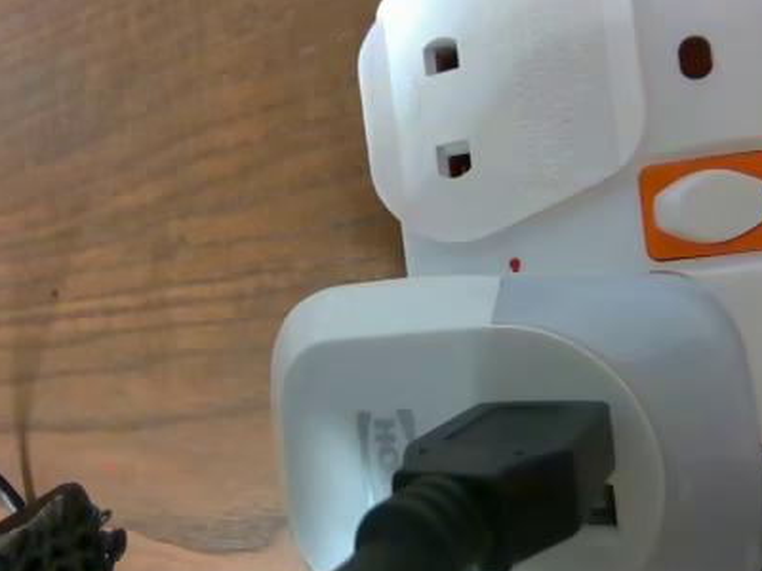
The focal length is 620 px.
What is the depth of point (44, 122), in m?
0.188
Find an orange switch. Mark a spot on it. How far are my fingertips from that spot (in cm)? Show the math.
Where the fingertips would meet: at (383, 518), depth ≈ 9.5 cm
Orange switch: at (671, 246), depth ≈ 9.7 cm
Forward = object depth - fingertip depth = 9.7 - 9.5 = 0.2 cm
Right of the fingertips ≈ 4.5 cm
Down from the fingertips ≈ -4.2 cm
Distance = sqrt(forward^2 + right^2 + down^2) = sqrt(0.2^2 + 4.5^2 + (-4.2)^2) = 6.2 cm
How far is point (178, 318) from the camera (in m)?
0.172
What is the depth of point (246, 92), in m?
0.158
